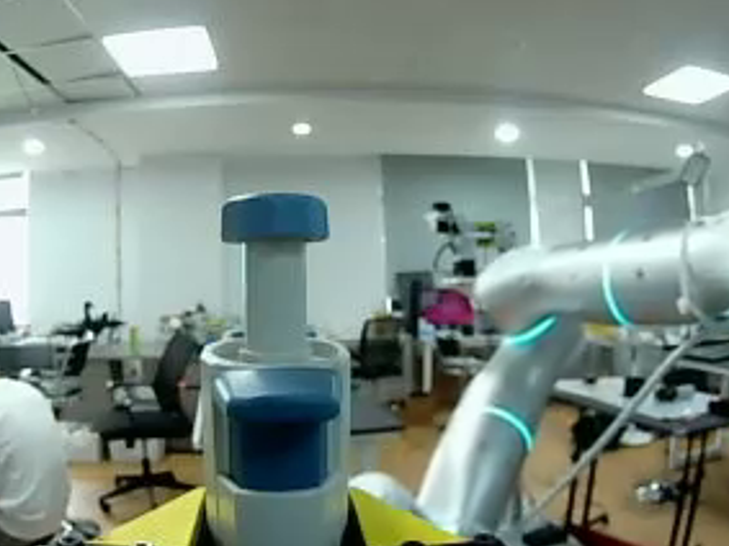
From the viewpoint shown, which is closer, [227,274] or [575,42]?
[575,42]

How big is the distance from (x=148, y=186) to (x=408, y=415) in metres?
3.284

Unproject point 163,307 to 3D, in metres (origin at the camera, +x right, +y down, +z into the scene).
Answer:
(-1.908, 0.332, 4.971)

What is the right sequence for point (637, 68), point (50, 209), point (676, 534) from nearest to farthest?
point (676, 534) → point (637, 68) → point (50, 209)

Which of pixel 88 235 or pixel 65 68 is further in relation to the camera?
pixel 88 235

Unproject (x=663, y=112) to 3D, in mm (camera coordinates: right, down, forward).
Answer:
(2706, -1413, 4211)

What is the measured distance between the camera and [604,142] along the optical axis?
5062 mm

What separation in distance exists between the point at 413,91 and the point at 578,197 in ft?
9.781

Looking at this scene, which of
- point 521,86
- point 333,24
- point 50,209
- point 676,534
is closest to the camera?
point 676,534

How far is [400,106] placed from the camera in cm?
400.7

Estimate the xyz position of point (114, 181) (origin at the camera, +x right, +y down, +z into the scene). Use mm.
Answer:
(-2439, -928, 4954)

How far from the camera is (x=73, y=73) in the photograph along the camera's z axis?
117.29 inches

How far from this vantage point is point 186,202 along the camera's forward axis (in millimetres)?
5081

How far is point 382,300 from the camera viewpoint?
18.020 ft

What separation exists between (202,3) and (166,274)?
10.246 feet

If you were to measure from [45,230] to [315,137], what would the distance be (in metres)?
2.854

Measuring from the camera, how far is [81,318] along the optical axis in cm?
481.9

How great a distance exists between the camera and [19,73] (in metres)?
2.765

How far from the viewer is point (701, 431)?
5.470ft

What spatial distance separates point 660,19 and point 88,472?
452.5cm

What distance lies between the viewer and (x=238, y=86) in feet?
12.003

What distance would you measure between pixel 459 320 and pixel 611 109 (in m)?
2.471

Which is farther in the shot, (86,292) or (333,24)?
(86,292)
